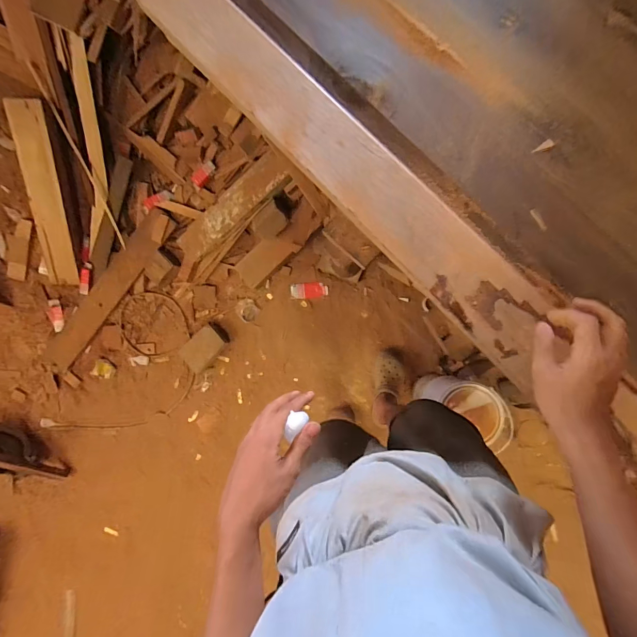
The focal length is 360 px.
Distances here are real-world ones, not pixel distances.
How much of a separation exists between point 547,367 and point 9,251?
1963 millimetres

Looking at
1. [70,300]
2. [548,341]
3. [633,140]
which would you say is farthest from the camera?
[70,300]

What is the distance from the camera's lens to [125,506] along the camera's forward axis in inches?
60.39

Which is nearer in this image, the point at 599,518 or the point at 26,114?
the point at 599,518

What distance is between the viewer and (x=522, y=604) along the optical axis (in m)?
0.270

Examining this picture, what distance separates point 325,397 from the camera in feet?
4.722

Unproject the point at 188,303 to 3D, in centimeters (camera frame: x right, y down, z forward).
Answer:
(-53.7, -6.3, 149.5)

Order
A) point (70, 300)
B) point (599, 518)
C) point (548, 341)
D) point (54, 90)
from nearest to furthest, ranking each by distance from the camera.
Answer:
1. point (599, 518)
2. point (548, 341)
3. point (54, 90)
4. point (70, 300)

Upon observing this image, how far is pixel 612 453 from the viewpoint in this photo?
0.343m

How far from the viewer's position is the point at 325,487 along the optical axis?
53.8cm

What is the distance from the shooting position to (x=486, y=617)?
0.239 meters

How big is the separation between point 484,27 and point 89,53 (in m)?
1.241

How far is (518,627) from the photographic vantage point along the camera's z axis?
0.239 meters

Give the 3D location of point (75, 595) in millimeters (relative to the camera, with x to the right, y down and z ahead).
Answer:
(-1049, 1196, 1566)

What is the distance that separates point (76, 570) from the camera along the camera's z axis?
1.587m

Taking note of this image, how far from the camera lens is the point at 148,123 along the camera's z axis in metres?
1.385

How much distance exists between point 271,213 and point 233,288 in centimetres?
34.5

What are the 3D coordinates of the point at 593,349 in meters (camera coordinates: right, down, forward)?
(0.275, 0.031, 0.363)

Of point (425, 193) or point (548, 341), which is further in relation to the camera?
point (425, 193)

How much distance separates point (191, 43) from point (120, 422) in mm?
1427

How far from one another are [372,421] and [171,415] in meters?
0.816

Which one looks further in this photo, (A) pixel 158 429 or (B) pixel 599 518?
(A) pixel 158 429

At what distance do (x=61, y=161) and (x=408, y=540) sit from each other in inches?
64.75
